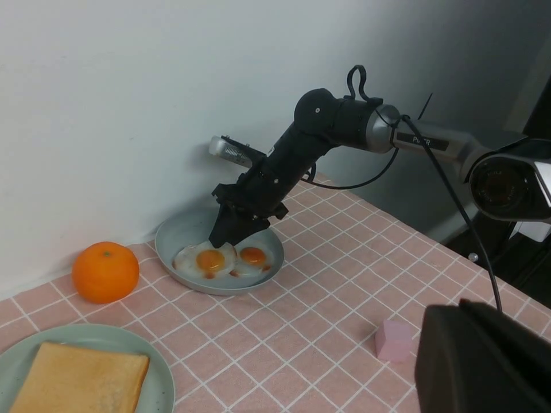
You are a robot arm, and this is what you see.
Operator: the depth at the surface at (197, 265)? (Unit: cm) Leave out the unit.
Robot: 72.0
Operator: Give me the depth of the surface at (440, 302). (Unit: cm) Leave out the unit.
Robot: 76.6
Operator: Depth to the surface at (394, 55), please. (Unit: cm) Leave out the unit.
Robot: 104.0
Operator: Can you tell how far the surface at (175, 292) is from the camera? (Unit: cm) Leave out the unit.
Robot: 67.2
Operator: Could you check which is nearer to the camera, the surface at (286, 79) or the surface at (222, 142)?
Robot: surface at (222, 142)
